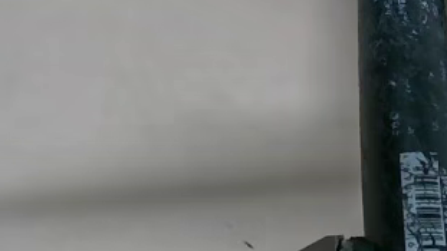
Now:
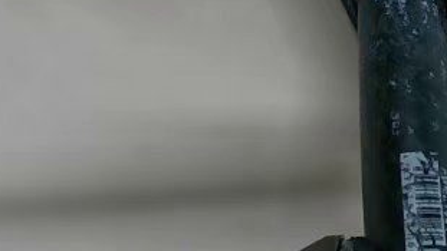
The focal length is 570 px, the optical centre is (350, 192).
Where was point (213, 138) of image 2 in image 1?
[279, 91]
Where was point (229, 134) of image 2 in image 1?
[293, 88]
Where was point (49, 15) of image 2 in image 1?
out of view
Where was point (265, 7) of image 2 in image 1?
out of view
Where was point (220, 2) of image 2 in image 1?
out of view
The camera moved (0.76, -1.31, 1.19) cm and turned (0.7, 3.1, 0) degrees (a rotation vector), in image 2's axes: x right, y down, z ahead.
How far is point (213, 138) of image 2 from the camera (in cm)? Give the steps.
In image 1: (279, 91)
Lens distortion: small
With the camera's turn undone = (279, 91) rotated by (-0.7, -3.1, 0) degrees = (248, 97)
Disparity in y = 97 − 138 = -41 px
Pixels from centre = 97 − 192 = -95 px
Depth = (focal length × move down − pixels from centre × move ahead) / disparity = (570 × (-1.31) − (-95) × 1.19) / (-41) = (-746.7 − (-113.05)) / (-41) = -633.65 / (-41) = 15.5 cm
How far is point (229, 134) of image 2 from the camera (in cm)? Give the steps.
In image 1: (293, 88)
Lens distortion: small
With the camera's turn undone = (293, 88) rotated by (-0.7, -3.1, 0) degrees = (262, 94)
Disparity in y = 94 − 134 = -40 px
Pixels from centre = 94 − 192 = -98 px
Depth = (focal length × move down − pixels from centre × move ahead) / disparity = (570 × (-1.31) − (-98) × 1.19) / (-40) = (-746.7 − (-116.62)) / (-40) = -630.08 / (-40) = 15.8 cm
